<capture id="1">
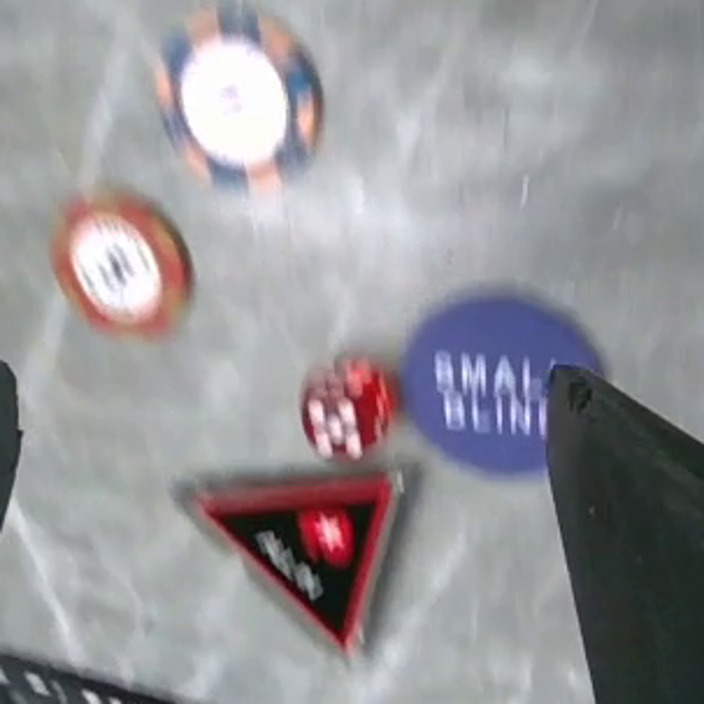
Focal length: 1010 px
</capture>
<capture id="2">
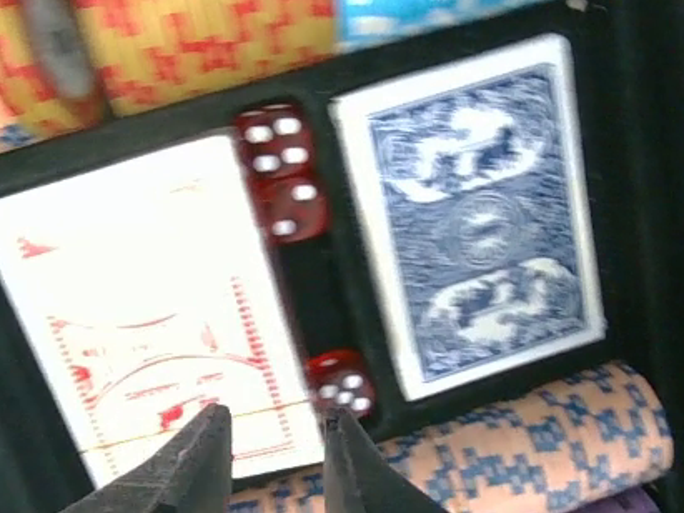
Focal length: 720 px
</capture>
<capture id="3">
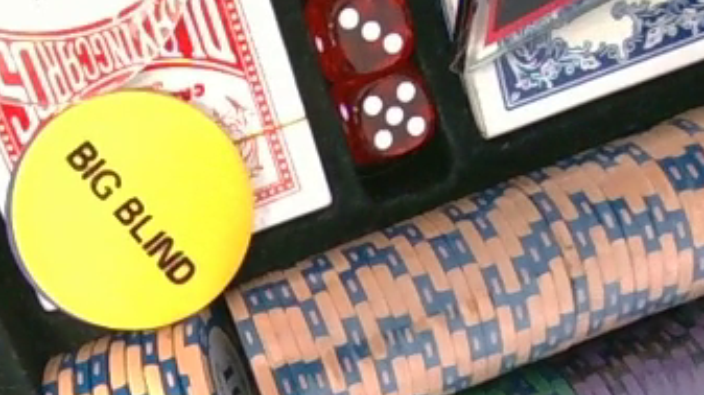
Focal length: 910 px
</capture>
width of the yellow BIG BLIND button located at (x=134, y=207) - 4.7 cm.
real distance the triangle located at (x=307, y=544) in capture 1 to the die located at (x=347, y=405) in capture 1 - 4.7 cm.
